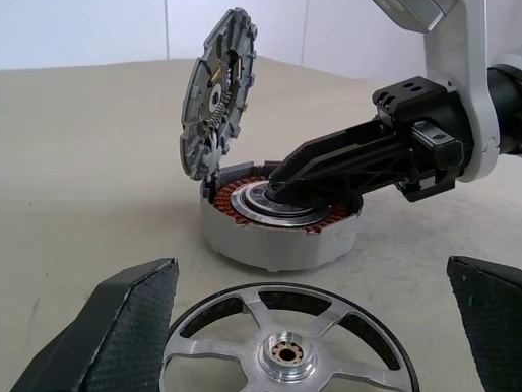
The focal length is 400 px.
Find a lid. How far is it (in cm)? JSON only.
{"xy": [220, 82], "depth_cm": 21.1}
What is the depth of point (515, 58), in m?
0.208
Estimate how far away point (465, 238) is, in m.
0.269
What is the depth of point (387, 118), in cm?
21.2
